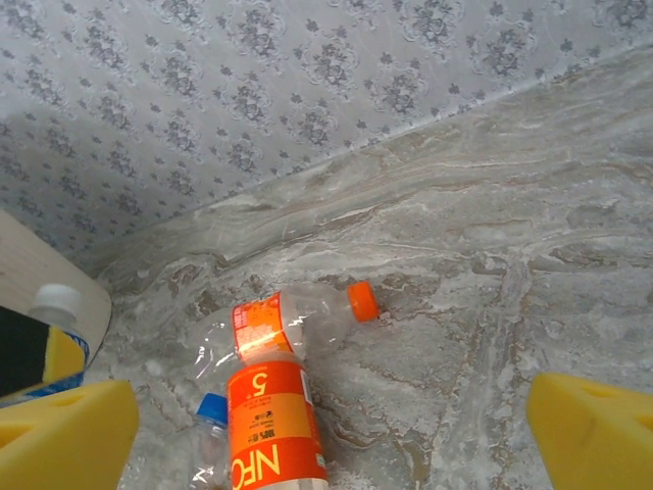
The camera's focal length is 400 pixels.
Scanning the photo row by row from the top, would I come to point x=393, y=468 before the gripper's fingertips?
No.
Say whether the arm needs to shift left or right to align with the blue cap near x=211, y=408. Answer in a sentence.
I'd say left.
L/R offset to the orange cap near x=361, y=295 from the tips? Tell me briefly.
Probably 1 in to the right.
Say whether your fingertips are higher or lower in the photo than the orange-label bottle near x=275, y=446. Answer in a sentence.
The fingertips are higher in the photo.
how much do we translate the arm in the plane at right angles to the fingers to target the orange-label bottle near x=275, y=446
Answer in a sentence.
Go 1 in to the left and 5 in down.
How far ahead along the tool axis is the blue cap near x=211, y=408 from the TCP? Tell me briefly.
About 6 in, forward only.
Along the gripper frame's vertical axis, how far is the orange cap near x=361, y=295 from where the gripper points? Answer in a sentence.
The up/down offset of the orange cap near x=361, y=295 from the tool axis, in the gripper's own frame, is 4 in down.
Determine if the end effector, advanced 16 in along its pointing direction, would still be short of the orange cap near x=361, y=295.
No
